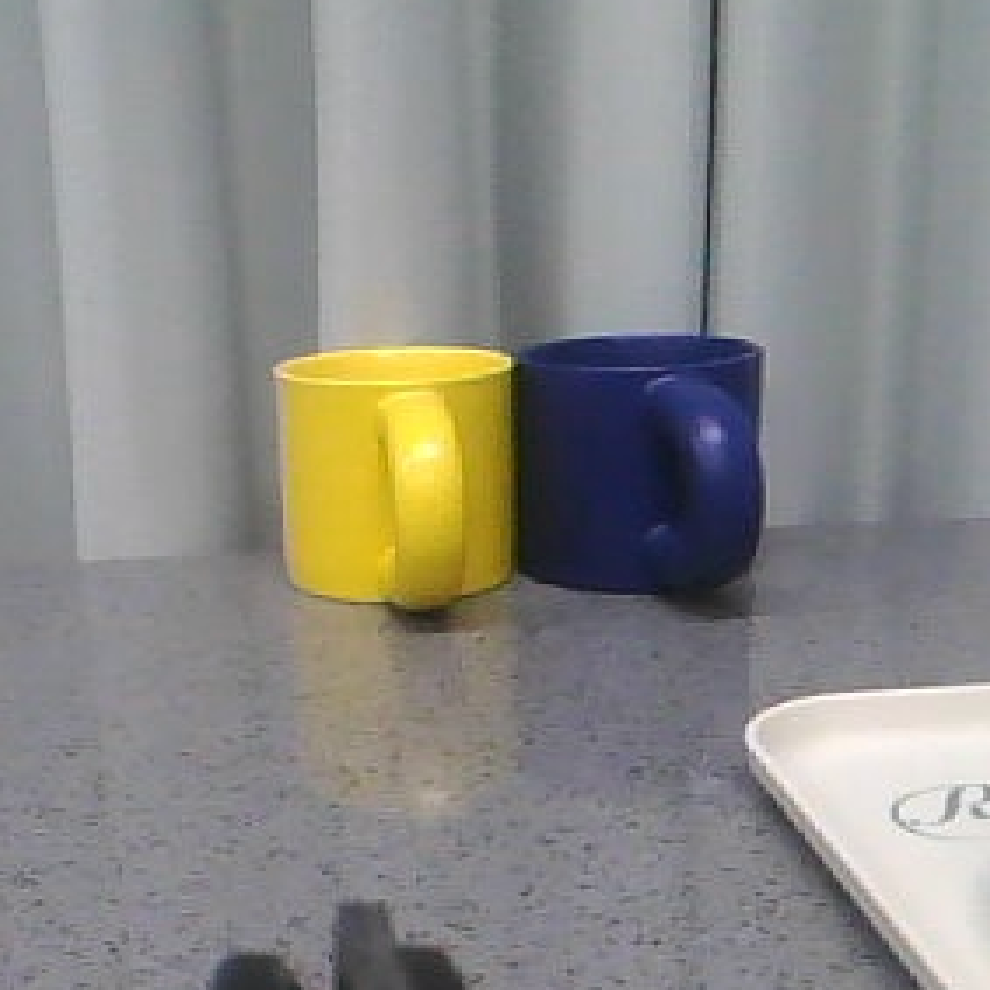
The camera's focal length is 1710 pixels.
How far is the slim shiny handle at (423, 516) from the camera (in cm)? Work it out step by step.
Real span ≈ 7.3 cm
Edges: (421, 392), (426, 606)
Span in the image = √((426 − 421)² + (606 − 392)²) = 214 px
Depth = focal length × real span / span in the image = 1710 × 7.3 / 214 = 58.3 cm
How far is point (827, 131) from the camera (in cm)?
65.3
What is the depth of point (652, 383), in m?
0.585
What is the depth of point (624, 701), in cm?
50.6
